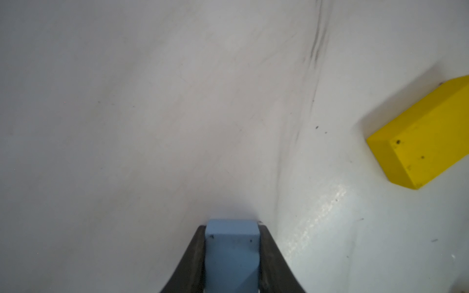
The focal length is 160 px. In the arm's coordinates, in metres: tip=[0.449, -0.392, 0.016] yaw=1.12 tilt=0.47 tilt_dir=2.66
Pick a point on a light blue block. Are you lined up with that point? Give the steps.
Light blue block: pixel (232, 256)
Where the gripper would land: (232, 235)
Gap right in the picture: about 0.000 m
Gap up in the picture: about -0.004 m
Picture right, in the arm's axes = (cos(yaw), sin(yaw)) = (cos(1.12), sin(1.12)) = (0.436, 0.900)
Picture up, in the arm's axes = (-sin(yaw), cos(yaw)) = (-0.900, 0.436)
Move = gap right * picture right + gap up * picture up = 0.000 * (0.436, 0.900) + (-0.004) * (-0.900, 0.436) = (0.004, -0.002) m
Goal = tip + move = (0.449, -0.392) + (0.004, -0.002) = (0.453, -0.394) m
Distance to move = sqrt(0.004^2 + (-0.002)^2) = 0.004 m
Lined up (within 0.02 m)? 0.004 < 0.02, so yes
